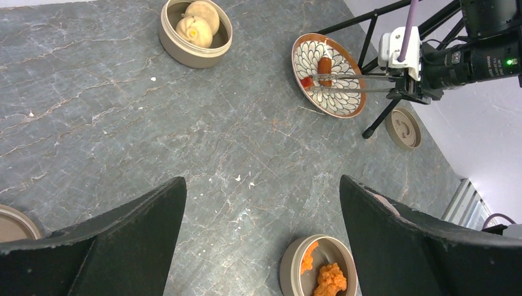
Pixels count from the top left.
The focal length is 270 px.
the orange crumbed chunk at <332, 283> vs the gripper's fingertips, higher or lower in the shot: Lower
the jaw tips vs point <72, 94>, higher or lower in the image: Lower
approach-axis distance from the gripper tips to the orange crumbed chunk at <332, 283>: 17 millimetres
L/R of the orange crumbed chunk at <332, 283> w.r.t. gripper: Right
